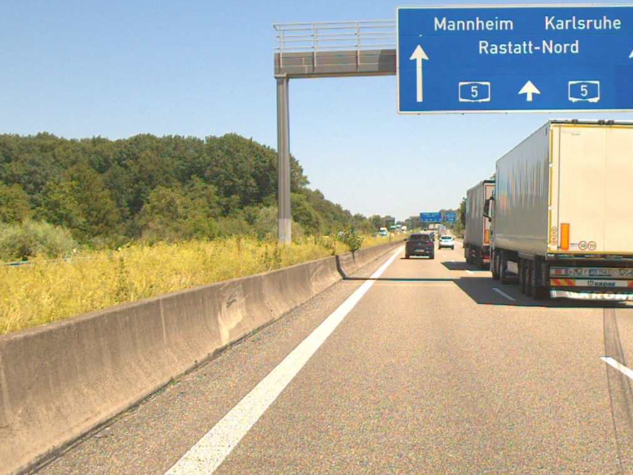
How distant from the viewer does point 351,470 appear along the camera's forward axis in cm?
670

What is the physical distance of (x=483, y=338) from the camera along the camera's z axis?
600 inches

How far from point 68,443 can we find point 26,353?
698 mm

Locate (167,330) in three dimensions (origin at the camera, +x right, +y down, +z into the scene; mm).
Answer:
(-1572, 948, 11048)

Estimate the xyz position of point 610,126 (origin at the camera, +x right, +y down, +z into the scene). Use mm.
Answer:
(6211, -2250, 20962)

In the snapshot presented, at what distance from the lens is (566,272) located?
840 inches

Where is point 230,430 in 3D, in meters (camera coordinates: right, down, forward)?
(-0.67, 1.44, 8.09)

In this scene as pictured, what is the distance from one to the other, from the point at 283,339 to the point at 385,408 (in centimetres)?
611

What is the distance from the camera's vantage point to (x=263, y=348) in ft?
45.2

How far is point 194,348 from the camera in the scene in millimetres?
11819

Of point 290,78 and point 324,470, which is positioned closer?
point 324,470

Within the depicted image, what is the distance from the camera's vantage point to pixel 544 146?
23.2 m

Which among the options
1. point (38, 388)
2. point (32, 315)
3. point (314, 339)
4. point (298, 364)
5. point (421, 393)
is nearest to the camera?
point (38, 388)

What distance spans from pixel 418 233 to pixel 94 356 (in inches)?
2337

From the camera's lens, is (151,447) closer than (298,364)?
Yes

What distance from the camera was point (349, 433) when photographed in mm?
7891

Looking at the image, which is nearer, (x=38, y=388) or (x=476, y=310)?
(x=38, y=388)

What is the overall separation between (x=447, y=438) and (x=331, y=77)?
28.8 metres

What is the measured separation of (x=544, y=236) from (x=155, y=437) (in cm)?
1662

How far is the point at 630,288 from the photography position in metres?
21.1

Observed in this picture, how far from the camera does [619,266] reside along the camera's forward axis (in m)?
23.6

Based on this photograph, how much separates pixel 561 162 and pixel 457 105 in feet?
44.4

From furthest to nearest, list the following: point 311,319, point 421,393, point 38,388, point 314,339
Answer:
point 311,319, point 314,339, point 421,393, point 38,388
